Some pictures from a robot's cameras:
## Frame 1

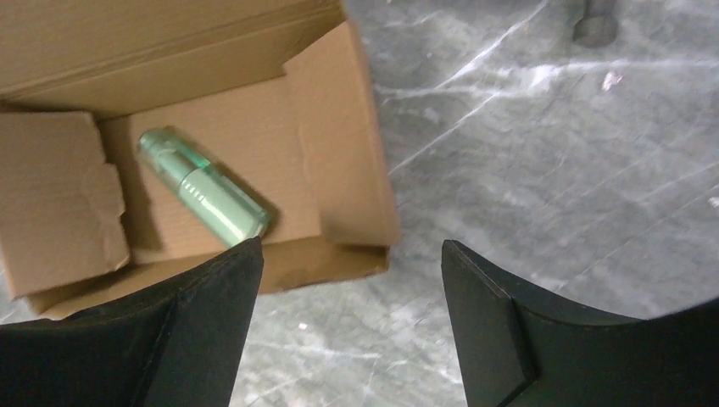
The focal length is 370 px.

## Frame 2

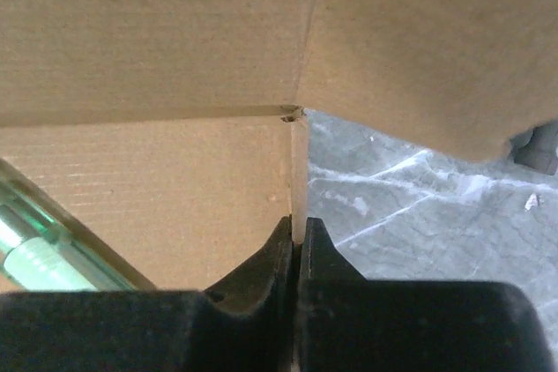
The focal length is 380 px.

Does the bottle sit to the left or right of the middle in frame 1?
left
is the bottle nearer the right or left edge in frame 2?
left
